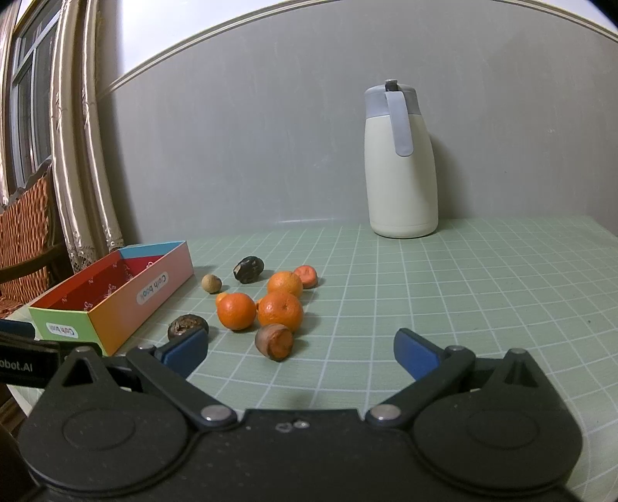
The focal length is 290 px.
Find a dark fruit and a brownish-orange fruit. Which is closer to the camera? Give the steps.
Dark fruit: pixel (250, 267), depth: about 39.0 cm
Brownish-orange fruit: pixel (236, 307), depth: about 27.6 cm
Depths: 27.6 < 39.0
Closer: brownish-orange fruit
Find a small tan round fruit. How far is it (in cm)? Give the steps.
Pixel: (273, 338)
Edges: (257, 332), (291, 349)
Span in pixels = sqrt((291 - 257)^2 + (349 - 332)^2) = 38 px
Real span: about 3.2 cm
Distance from the camera = focal length * real span / span in pixels = 290 * 3.2 / 38 = 24.4 cm
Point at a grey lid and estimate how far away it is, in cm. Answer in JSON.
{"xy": [376, 107], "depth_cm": 41.8}
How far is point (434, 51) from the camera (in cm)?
43.0
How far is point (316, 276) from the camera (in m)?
0.361
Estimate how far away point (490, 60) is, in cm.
39.3
